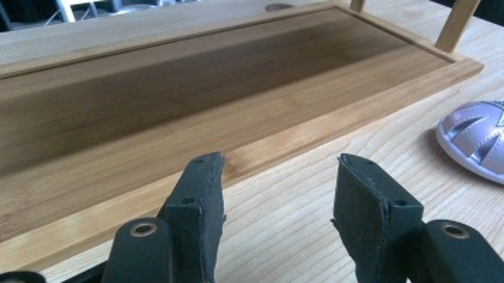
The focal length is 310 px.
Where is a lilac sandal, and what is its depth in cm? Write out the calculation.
Location: (493, 134)
Edge pixels: (493, 102), (493, 180)
Apparent size = 180 - 102 = 78 px
Physical size ~ 5.4 cm
Depth = focal length * physical size / apparent size = 310 * 5.4 / 78 = 21.5 cm
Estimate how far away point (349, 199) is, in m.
0.092
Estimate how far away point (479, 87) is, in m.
0.312
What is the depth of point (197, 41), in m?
0.344
